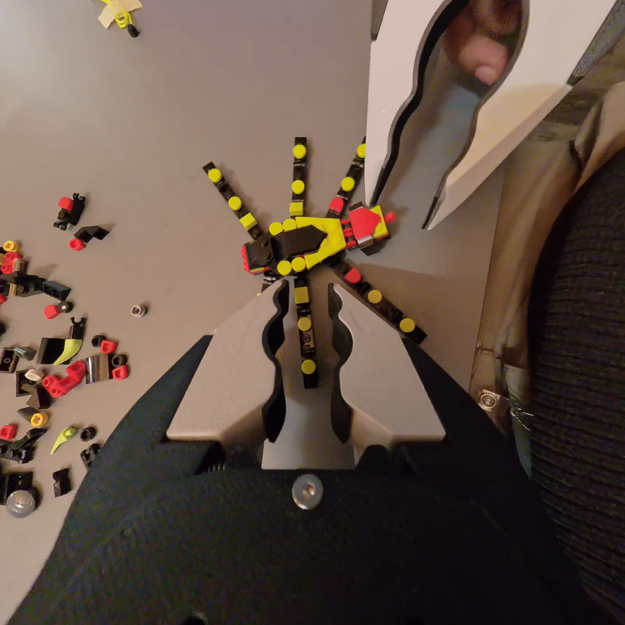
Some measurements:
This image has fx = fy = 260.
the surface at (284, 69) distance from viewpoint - 7.5 in
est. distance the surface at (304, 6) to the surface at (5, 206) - 10.5 in
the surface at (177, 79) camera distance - 7.7 in
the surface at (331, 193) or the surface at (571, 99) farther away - The surface at (571, 99)
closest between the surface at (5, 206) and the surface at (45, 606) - The surface at (45, 606)
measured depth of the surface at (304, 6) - 7.8 in
